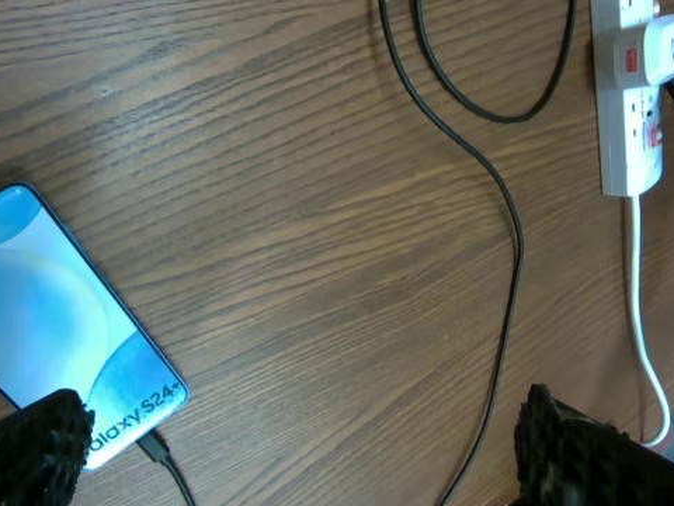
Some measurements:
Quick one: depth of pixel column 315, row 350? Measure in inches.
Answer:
I'd say 12.9 inches.
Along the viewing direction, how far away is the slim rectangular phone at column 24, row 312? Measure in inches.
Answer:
Depth: 8.9 inches.
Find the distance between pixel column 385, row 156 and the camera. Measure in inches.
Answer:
Looks like 12.9 inches.
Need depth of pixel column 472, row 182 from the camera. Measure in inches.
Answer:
I'd estimate 14.7 inches.
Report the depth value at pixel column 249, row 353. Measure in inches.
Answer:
It's roughly 11.9 inches from the lens.
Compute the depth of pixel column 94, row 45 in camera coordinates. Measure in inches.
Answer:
Its depth is about 8.9 inches.
